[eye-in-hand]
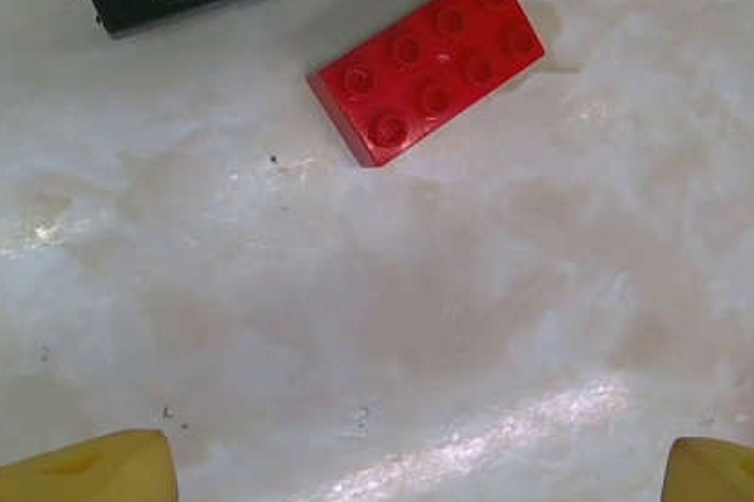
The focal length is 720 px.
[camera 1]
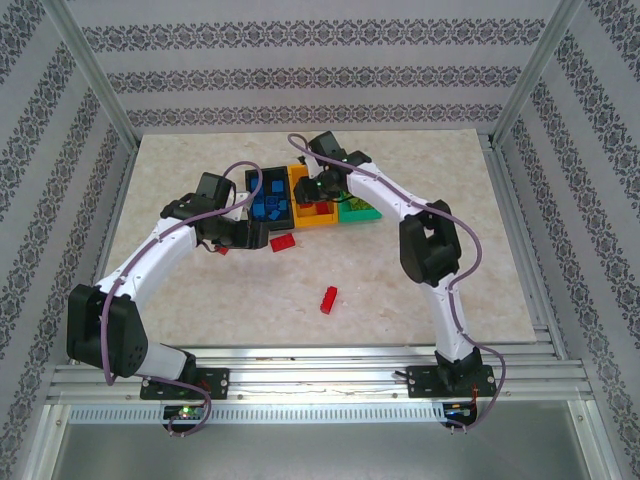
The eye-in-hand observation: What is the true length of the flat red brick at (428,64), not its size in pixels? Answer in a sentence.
The estimated length of the flat red brick at (428,64) is 6.6 cm.

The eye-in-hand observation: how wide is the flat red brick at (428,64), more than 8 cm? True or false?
False.

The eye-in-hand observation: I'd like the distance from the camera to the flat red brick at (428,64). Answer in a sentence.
The range from the camera to the flat red brick at (428,64) is 20.7 cm.

